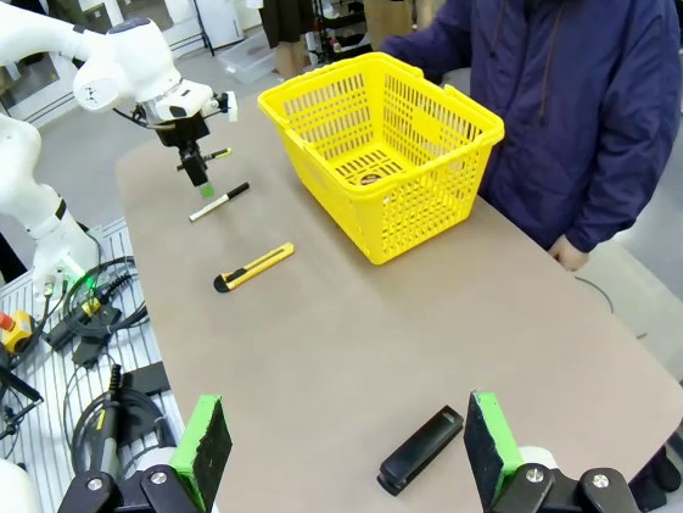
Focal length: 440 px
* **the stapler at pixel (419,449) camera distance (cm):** 45.2
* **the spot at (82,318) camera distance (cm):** 85.9
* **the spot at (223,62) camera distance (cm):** 334.9
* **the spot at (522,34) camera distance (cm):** 57.8
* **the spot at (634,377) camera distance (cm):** 49.4
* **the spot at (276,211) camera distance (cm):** 80.4
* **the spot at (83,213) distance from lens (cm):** 241.5
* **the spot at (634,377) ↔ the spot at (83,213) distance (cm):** 280.8
